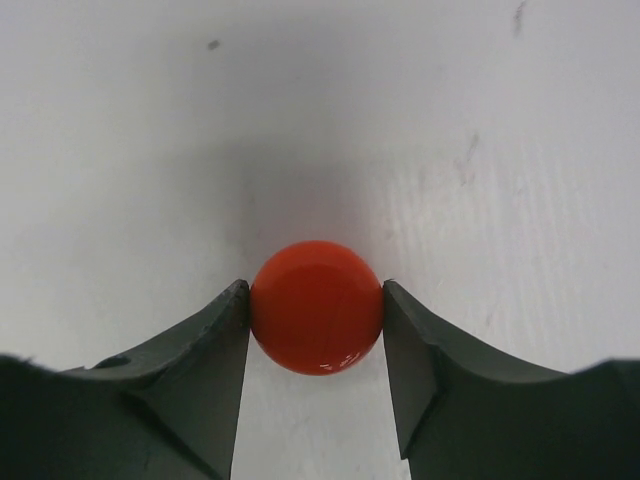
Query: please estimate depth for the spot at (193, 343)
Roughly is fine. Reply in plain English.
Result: From the look of it, the spot at (193, 343) is 3 in from the camera.
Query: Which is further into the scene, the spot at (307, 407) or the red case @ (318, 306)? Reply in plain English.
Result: Of the spot at (307, 407) and the red case @ (318, 306), the camera is farther from the spot at (307, 407).
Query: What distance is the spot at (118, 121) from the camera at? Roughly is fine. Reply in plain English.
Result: From the viewpoint of this photo, the spot at (118, 121) is 6 in away.
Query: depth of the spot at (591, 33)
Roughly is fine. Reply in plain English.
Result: From where the picture was taken, the spot at (591, 33) is about 6 in away.
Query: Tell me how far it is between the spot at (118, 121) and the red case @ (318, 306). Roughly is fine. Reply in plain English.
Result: The spot at (118, 121) and the red case @ (318, 306) are 4 in apart.
